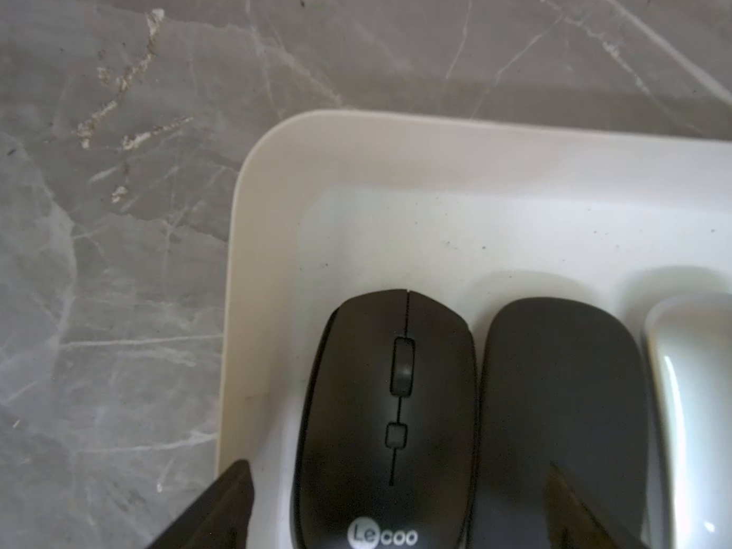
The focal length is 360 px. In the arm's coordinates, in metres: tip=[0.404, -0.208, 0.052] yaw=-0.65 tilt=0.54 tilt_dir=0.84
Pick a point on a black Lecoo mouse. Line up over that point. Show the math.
Black Lecoo mouse: at (383, 440)
Going straight down, the gripper lands at: (389, 464)
Error right in the picture ≈ -0.002 m
Error up in the picture ≈ 0.006 m
Picture right, in the arm's axes = (cos(yaw), sin(yaw)) = (cos(-0.65), sin(-0.65)) = (0.796, -0.605)
Picture up, in the arm's axes = (-sin(yaw), cos(yaw)) = (0.605, 0.796)
Move = error right × picture right + error up × picture up = -0.002 × (0.796, -0.605) + 0.006 × (0.605, 0.796) = (0.002, 0.006) m
New position = tip + move = (0.404, -0.208) + (0.002, 0.006) = (0.406, -0.202) m
Length of the move = √(0.002² + 0.006²) = 0.006 m
Already lined up (within 0.02 m)? 0.006 < 0.02, so yes
